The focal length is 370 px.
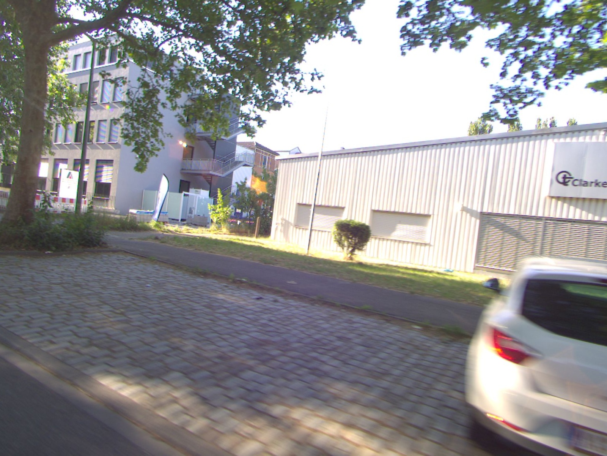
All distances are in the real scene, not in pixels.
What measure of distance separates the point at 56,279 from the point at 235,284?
322 centimetres

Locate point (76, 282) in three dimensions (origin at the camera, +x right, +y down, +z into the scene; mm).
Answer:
(-4006, 937, 6685)

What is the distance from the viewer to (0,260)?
7.78 metres

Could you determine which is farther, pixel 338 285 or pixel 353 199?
pixel 353 199

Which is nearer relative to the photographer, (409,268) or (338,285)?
(338,285)

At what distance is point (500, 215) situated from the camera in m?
15.6

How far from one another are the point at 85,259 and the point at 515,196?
15.5 m

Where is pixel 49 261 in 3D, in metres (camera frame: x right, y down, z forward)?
(-5.65, 0.72, 8.44)

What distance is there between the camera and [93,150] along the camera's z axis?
32.5m

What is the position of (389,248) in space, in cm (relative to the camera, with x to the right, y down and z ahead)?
(422, 95, 1812)

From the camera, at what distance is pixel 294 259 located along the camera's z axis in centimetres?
1271

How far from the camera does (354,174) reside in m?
19.3

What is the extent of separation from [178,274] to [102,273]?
1520 mm

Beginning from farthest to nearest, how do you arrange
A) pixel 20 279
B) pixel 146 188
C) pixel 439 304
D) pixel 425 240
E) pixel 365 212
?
pixel 146 188 → pixel 365 212 → pixel 425 240 → pixel 439 304 → pixel 20 279

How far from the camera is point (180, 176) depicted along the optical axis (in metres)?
35.5

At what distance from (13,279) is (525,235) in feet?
54.0

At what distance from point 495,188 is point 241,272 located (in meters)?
12.0

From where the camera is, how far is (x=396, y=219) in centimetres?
1809

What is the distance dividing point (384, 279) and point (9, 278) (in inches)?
321

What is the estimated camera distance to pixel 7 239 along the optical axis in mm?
8755

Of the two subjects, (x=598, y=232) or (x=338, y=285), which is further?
(x=598, y=232)

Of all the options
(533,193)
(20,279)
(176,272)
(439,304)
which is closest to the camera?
(20,279)

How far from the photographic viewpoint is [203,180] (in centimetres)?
3788
